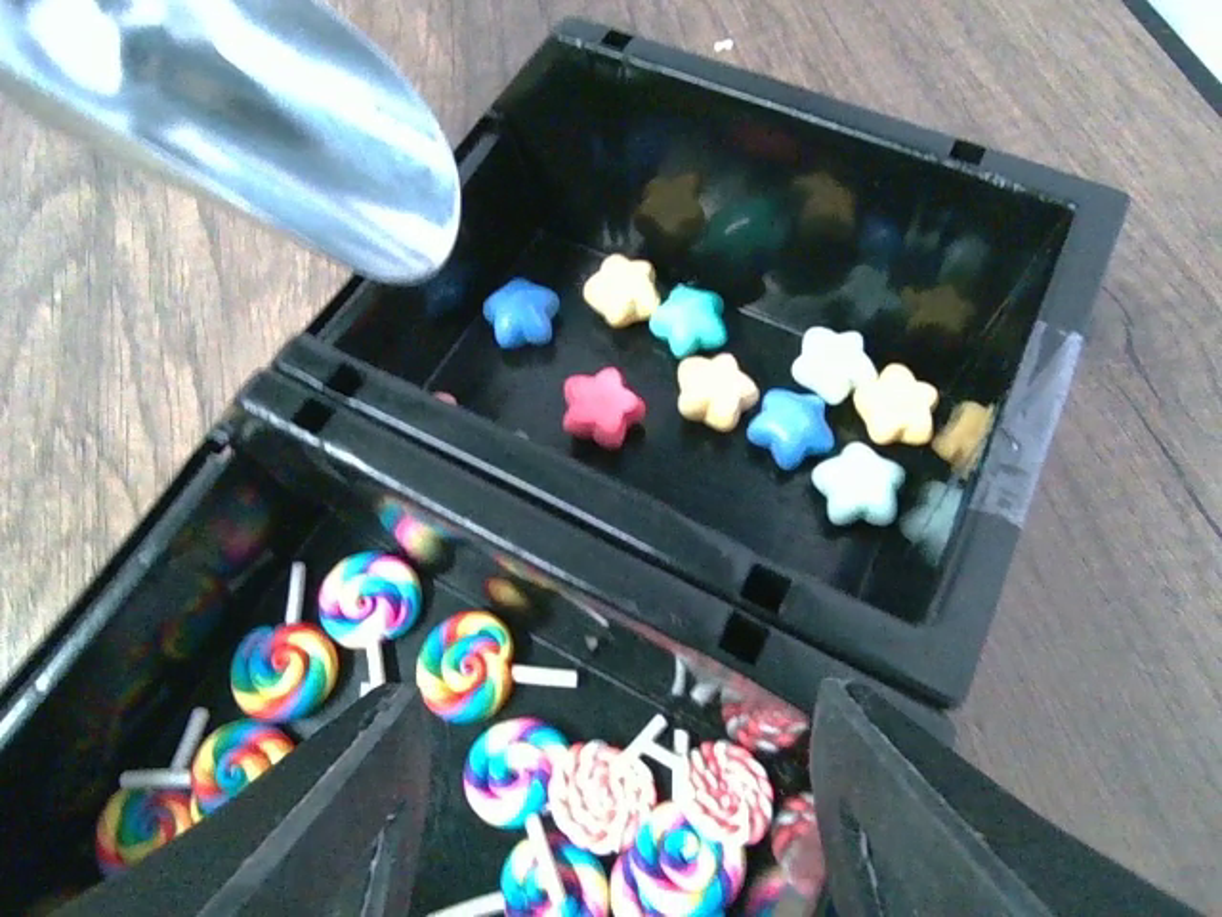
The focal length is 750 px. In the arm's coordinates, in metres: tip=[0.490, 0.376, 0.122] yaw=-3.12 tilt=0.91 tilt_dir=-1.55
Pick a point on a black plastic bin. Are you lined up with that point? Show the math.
Black plastic bin: pixel (659, 553)
Going straight down, the gripper lands at: (616, 779)
Offset right in the image ≈ 0.008 m
Offset up in the image ≈ 0.031 m
Image right, in the arm's axes = (cos(yaw), sin(yaw)) = (cos(-3.12), sin(-3.12)) = (-1.000, -0.022)
Image up, in the arm's axes = (-sin(yaw), cos(yaw)) = (0.022, -1.000)
Move = offset right * image right + offset up * image up = 0.008 * (-1.000, -0.022) + 0.031 * (0.022, -1.000) = (-0.007, -0.031) m
New position = tip + move = (0.490, 0.376) + (-0.007, -0.031) = (0.483, 0.345) m
Length of the move = sqrt((-0.007)^2 + (-0.031)^2) = 0.032 m
Lined up (within 0.02 m)? 0.032 >= 0.02, so no
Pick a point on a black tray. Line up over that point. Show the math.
Black tray: pixel (608, 109)
Going straight down, the gripper lands at: (616, 779)
Offset right in the image ≈ -0.003 m
Offset up in the image ≈ 0.160 m
Image right, in the arm's axes = (cos(yaw), sin(yaw)) = (cos(-3.12), sin(-3.12)) = (-1.000, -0.022)
Image up, in the arm's axes = (-sin(yaw), cos(yaw)) = (0.022, -1.000)
Move = offset right * image right + offset up * image up = -0.003 * (-1.000, -0.022) + 0.160 * (0.022, -1.000) = (0.007, -0.160) m
New position = tip + move = (0.490, 0.376) + (0.007, -0.160) = (0.497, 0.216) m
Length of the move = sqrt(0.007^2 + (-0.160)^2) = 0.160 m
Already lined up (within 0.02 m)? 0.160 >= 0.02, so no
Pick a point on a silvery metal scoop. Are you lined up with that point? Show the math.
Silvery metal scoop: pixel (256, 104)
Going straight down, the gripper lands at: (616, 779)
Offset right in the image ≈ -0.086 m
Offset up in the image ≈ 0.142 m
Image right, in the arm's axes = (cos(yaw), sin(yaw)) = (cos(-3.12), sin(-3.12)) = (-1.000, -0.022)
Image up, in the arm's axes = (-sin(yaw), cos(yaw)) = (0.022, -1.000)
Move = offset right * image right + offset up * image up = -0.086 * (-1.000, -0.022) + 0.142 * (0.022, -1.000) = (0.089, -0.140) m
New position = tip + move = (0.490, 0.376) + (0.089, -0.140) = (0.579, 0.236) m
Length of the move = sqrt(0.089^2 + (-0.140)^2) = 0.166 m
Lined up (within 0.02 m)? 0.166 >= 0.02, so no
